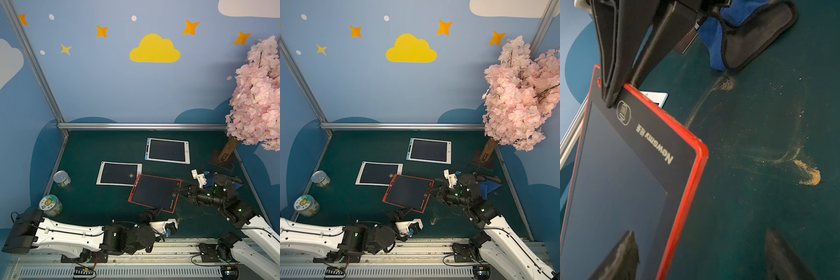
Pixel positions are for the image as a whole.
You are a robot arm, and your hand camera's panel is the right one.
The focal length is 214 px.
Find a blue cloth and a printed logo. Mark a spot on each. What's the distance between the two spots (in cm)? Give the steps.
Blue cloth: at (747, 36), depth: about 39.6 cm
Printed logo: at (623, 112), depth: about 13.4 cm
Gap in the image plane: about 18.9 cm
Depth gap = 39.6 - 13.4 = 26.2 cm
Distance = sqrt(gap in the image plane^2 + depth gap^2) = sqrt(18.9^2 + 26.2^2) = 32.3 cm
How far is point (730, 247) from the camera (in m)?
0.26
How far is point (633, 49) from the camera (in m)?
0.12
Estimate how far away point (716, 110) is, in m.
0.39
